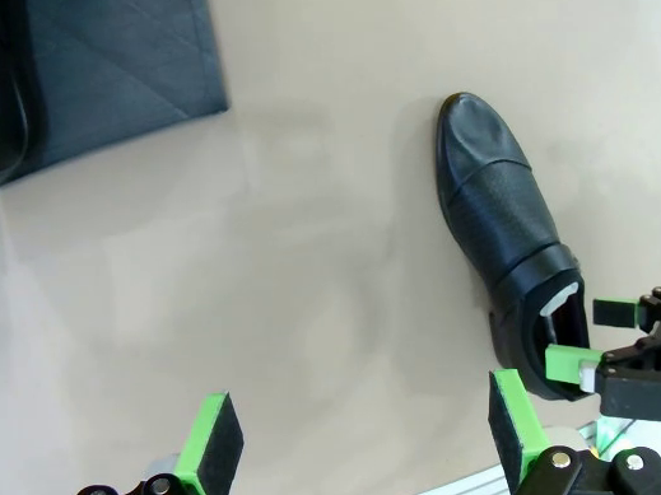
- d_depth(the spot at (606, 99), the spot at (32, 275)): 60 mm
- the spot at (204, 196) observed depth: 360 mm
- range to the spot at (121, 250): 355 mm
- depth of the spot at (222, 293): 374 mm
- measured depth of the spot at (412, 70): 371 mm
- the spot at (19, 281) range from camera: 343 mm
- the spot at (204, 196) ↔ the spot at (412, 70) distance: 202 mm
